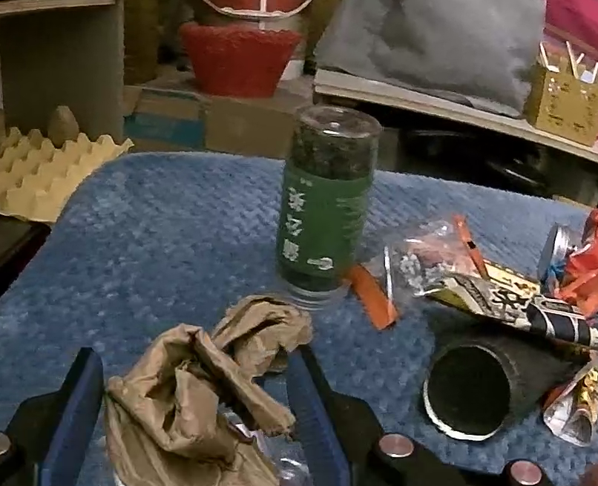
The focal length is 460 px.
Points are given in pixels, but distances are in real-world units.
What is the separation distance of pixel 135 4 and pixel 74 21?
171mm

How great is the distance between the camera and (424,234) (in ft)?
1.136

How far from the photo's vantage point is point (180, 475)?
109 millimetres

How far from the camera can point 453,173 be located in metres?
1.038

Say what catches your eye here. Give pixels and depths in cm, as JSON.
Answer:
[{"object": "table", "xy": [60, 293], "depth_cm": 28.3}, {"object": "crumpled brown paper bag", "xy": [194, 434], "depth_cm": 10.4}]

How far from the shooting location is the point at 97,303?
283 millimetres

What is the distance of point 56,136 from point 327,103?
51.4 cm

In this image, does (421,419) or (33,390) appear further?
(421,419)

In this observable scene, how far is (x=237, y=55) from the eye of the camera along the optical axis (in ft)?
2.555

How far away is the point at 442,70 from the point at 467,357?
32.70 inches

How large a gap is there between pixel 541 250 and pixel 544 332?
263 millimetres

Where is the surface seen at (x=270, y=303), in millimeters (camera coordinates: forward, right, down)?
(260, -16, 34)

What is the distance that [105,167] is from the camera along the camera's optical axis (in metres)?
0.473

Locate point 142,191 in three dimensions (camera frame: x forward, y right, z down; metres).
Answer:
(0.434, -0.153, -0.052)

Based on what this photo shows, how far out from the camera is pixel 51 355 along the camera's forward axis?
0.234 m

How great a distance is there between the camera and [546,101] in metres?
0.843

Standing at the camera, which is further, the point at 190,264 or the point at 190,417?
the point at 190,264
